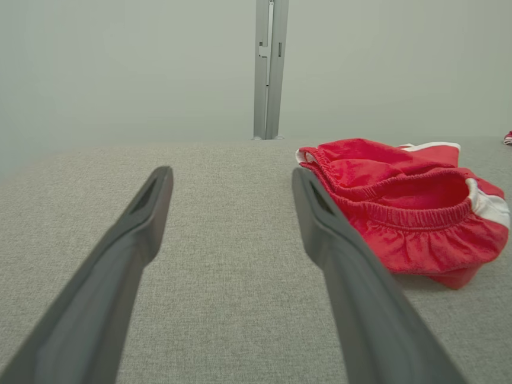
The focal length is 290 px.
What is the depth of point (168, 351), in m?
0.203
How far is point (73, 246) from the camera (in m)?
0.290
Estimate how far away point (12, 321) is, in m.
0.223
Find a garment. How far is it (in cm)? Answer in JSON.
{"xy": [427, 213], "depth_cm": 22.5}
